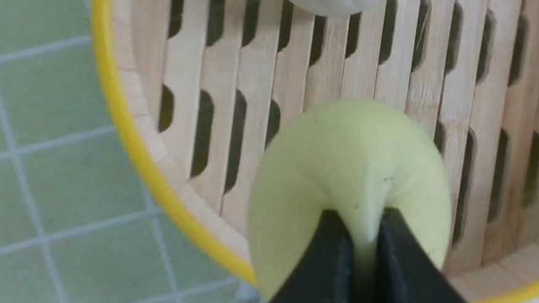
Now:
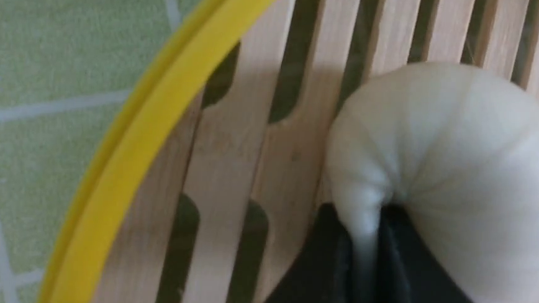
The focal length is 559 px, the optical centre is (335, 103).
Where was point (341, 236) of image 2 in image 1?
on the gripper
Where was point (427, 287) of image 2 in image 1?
on the gripper
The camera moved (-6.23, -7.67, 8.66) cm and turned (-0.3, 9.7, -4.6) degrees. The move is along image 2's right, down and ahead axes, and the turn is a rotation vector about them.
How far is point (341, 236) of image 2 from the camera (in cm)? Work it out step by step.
In image 1: it moves with the camera, so can't triangulate
Depth by eye ≈ 10.1 cm
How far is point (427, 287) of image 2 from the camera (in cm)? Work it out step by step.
In image 1: it moves with the camera, so can't triangulate
Depth by eye ≈ 8.4 cm
